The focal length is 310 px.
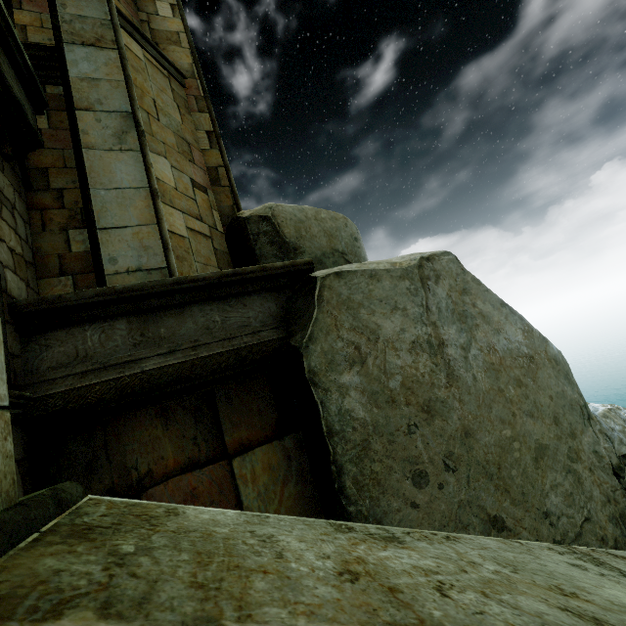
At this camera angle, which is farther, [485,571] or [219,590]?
[485,571]

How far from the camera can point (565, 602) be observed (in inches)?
38.2

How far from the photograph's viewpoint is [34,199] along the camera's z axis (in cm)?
391

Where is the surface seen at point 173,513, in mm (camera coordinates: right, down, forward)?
(-531, 761, 1191)

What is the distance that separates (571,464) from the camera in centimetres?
360

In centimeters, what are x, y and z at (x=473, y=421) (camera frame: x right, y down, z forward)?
(170, 114, 331)

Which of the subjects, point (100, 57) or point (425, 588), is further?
point (100, 57)

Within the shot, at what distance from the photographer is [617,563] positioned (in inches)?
63.9

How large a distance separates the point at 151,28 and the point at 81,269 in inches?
225

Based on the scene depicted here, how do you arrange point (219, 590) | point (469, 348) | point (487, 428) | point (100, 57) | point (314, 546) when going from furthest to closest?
point (100, 57) → point (469, 348) → point (487, 428) → point (314, 546) → point (219, 590)

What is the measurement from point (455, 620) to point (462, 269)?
4.06 metres

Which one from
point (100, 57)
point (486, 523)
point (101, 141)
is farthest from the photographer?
point (100, 57)

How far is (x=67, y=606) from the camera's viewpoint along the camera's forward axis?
1.79 feet

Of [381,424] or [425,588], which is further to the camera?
[381,424]

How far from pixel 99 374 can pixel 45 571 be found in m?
2.75

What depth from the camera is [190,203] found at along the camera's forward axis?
15.9 ft

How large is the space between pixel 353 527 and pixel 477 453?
237 centimetres

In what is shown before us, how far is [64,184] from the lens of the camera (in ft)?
13.4

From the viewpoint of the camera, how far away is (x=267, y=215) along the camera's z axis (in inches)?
187

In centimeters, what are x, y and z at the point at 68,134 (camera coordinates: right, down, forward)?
(-336, -246, 431)

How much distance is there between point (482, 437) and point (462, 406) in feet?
1.25

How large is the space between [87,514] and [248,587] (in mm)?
660

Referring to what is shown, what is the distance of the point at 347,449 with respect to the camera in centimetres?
305
